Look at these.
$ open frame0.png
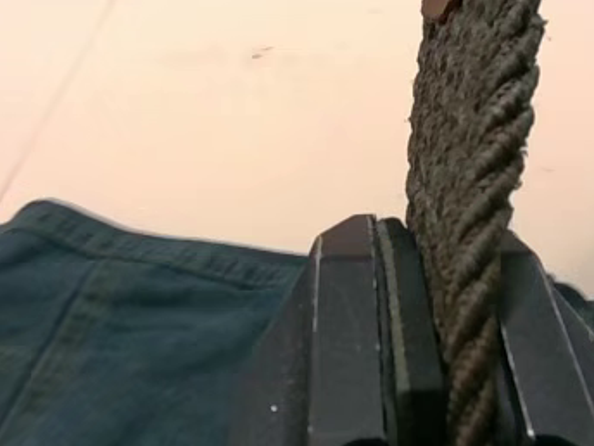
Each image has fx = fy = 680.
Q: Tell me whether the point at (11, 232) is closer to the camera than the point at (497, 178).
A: No
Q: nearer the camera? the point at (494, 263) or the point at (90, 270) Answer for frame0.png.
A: The point at (494, 263)
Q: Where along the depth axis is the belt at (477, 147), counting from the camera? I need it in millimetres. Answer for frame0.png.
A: 67 millimeters
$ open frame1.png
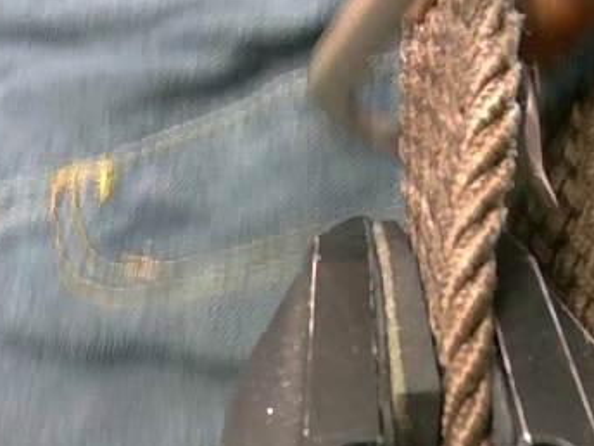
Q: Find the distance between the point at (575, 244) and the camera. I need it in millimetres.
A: 86 millimeters
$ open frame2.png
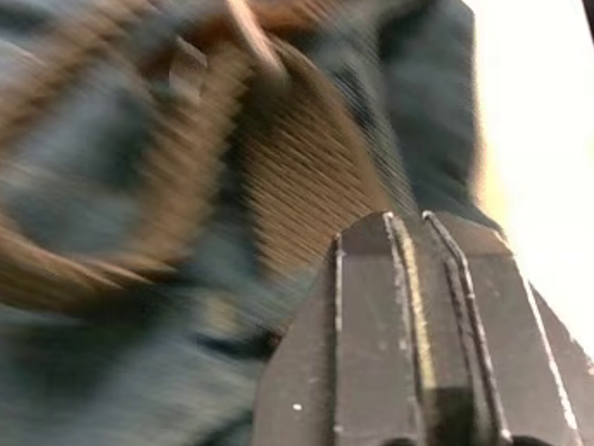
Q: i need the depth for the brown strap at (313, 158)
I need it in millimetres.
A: 151 millimeters
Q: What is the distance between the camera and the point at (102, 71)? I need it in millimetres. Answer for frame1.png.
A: 193 millimeters
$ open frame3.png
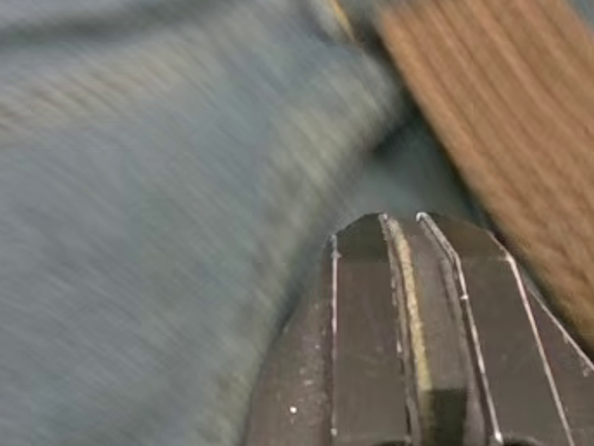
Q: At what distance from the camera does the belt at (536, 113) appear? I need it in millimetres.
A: 99 millimeters
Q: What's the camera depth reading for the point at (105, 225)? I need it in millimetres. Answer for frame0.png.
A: 321 millimeters
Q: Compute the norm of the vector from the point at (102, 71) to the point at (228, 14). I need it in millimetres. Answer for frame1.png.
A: 38 millimeters
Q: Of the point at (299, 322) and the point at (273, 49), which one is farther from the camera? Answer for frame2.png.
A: The point at (273, 49)
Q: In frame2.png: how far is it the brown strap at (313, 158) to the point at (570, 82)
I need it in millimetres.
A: 220 millimeters
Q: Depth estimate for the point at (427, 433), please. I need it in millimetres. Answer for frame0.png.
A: 60 millimeters
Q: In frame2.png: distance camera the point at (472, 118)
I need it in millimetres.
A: 245 millimeters
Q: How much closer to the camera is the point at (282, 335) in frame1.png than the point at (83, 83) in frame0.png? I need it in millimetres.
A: 405 millimeters
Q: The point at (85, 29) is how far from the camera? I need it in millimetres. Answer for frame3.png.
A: 128 millimeters
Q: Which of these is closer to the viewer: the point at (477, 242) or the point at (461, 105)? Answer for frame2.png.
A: The point at (477, 242)
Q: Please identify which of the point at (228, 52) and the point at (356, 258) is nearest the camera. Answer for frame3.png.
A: The point at (356, 258)
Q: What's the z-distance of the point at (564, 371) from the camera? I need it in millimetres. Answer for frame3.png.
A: 59 millimeters
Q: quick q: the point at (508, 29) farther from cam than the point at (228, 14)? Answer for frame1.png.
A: No
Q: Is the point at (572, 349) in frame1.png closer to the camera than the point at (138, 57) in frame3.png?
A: Yes
